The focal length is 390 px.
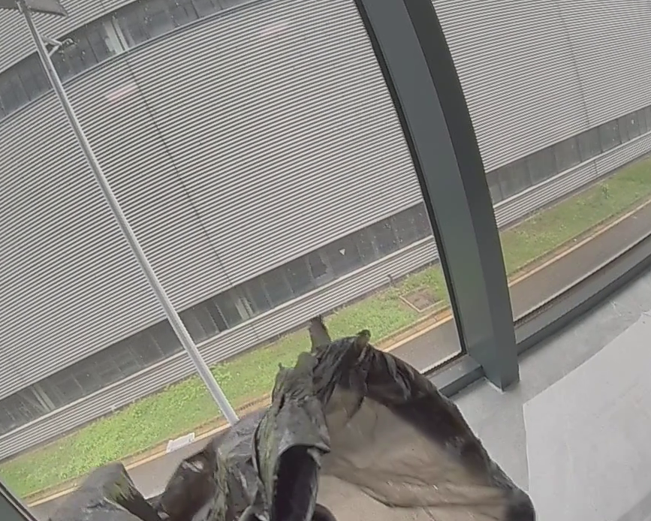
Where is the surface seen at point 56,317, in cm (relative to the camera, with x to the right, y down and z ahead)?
(-60.8, 12.1, 75.1)

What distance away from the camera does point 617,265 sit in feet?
3.96

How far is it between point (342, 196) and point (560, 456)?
2.517 feet

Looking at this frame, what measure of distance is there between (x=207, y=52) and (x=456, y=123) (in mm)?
530

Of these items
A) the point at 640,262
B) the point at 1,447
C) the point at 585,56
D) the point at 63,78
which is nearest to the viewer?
the point at 63,78

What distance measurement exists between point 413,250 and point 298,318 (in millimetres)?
339

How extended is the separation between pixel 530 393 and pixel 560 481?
0.29 m

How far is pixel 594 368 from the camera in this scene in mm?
919

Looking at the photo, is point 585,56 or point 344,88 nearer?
point 344,88

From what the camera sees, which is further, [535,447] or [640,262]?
[640,262]

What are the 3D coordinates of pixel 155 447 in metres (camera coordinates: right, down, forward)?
(-0.448, 0.493, 0.896)

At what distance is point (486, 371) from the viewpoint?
103.5 cm

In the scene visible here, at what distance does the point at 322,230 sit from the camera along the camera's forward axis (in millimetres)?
902

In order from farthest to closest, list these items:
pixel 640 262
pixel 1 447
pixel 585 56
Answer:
pixel 640 262 → pixel 585 56 → pixel 1 447

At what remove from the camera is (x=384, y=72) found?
2.802ft

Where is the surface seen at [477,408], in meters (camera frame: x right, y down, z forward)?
(0.414, 0.387, 0.972)

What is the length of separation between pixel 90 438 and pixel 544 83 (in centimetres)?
155.7

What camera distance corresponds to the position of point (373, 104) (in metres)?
0.87

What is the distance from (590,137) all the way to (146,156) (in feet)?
4.11

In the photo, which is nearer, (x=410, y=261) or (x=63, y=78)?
(x=63, y=78)

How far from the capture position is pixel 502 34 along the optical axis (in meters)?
0.91

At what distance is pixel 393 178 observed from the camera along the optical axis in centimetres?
92.8

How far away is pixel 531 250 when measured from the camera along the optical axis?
43.26 inches
